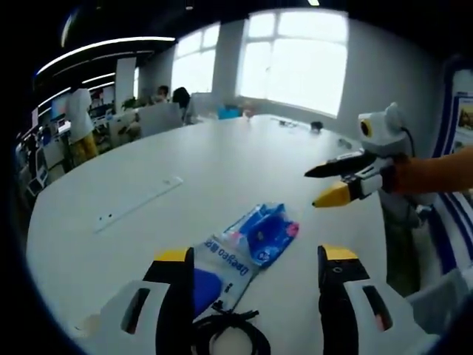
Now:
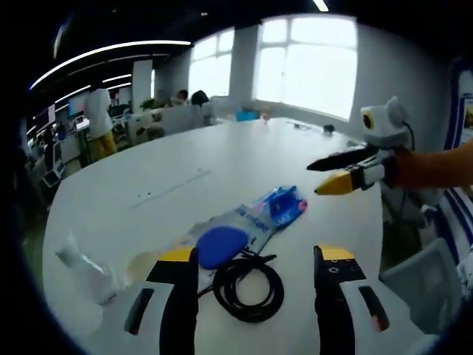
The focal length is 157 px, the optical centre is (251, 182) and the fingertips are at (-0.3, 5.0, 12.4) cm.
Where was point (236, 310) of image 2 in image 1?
out of view
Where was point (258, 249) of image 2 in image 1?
[234, 302]
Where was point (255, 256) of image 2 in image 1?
[230, 313]
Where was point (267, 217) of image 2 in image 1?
[246, 254]
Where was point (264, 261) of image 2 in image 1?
[242, 318]
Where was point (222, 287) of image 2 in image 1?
[193, 346]
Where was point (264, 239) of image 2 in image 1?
[243, 286]
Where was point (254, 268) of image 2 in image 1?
[231, 327]
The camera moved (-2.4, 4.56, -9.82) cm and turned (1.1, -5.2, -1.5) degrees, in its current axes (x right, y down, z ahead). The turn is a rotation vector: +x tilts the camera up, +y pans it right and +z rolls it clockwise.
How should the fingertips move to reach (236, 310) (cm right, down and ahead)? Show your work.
Match in image 1: out of view, so can't triangulate
Depth by eye ≈ 17.0 cm
Right of the camera ≈ -2.2 cm
Down from the camera ≈ 18.4 cm
Offset = (right, down, depth) - fingertips = (-2.2, 18.4, 17.0) - (-0.3, 5.0, 12.4) = (-1.9, 13.4, 4.6) cm
Would the fingertips close on that exact spot? no
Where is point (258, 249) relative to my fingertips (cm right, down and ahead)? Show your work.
Match in image 1: (234, 302)
Lens distortion: too large to triangulate
Depth by eye ≈ 27.6 cm
Right of the camera ≈ 1.2 cm
Down from the camera ≈ 12.6 cm
Offset = (right, down, depth) - fingertips = (1.2, 12.6, 27.6) - (-0.3, 5.0, 12.4) = (1.5, 7.6, 15.2) cm
Would the fingertips close on that exact spot? no
